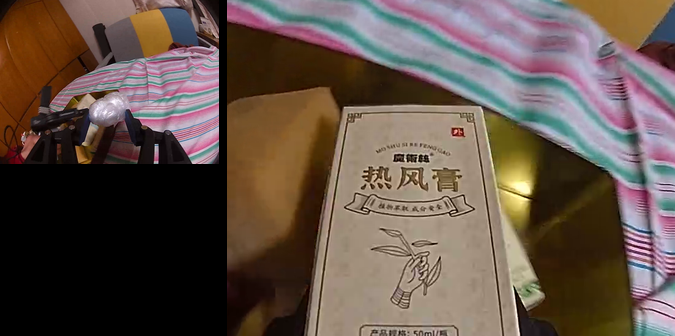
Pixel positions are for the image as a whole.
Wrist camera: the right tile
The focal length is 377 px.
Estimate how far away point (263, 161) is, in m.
0.114
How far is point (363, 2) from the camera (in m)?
0.268
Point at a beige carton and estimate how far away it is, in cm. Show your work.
Pixel: (413, 243)
Opposite edges: (314, 256), (505, 256)
Span in pixels = 505 - 314 = 191 px
Actual span ≈ 5.1 cm
Depth = focal length × actual span / span in pixels = 377 × 5.1 / 191 = 10.1 cm
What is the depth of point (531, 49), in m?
0.320
